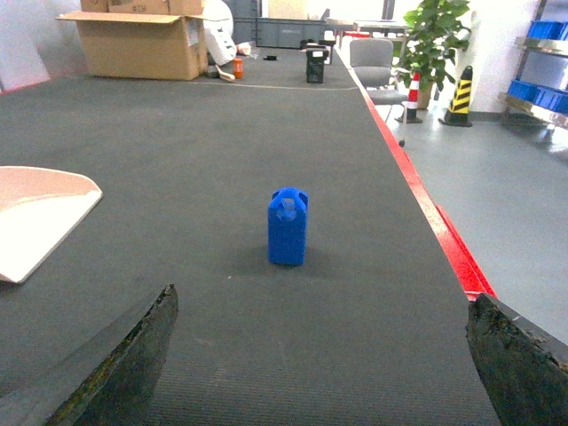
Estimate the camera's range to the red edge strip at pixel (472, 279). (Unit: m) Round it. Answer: I'd estimate 0.44m.
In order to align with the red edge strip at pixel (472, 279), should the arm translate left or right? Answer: Hmm, right.
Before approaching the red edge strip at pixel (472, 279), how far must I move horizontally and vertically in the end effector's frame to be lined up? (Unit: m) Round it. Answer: It's 0.21m right and 0.22m down.
